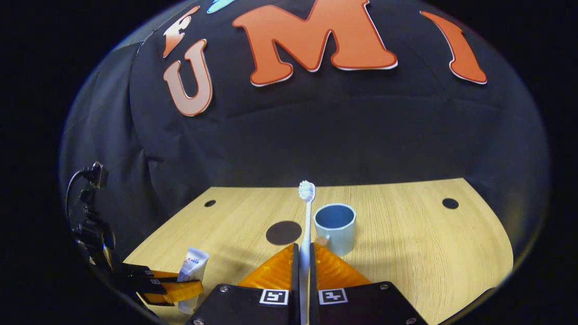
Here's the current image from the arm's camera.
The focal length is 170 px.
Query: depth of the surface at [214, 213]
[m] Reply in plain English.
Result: The surface at [214, 213] sits 0.522 m from the camera.
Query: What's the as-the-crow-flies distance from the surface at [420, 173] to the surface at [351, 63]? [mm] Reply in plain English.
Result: As the crow flies, the surface at [420, 173] to the surface at [351, 63] is 402 mm.
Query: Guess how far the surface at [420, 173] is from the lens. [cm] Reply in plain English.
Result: From where the picture was taken, the surface at [420, 173] is about 38.7 cm away.
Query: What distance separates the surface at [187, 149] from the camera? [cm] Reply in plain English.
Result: Along the camera's viewing axis, the surface at [187, 149] is 63.8 cm out.
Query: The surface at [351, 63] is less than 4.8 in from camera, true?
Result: No.
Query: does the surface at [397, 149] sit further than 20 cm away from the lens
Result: Yes.
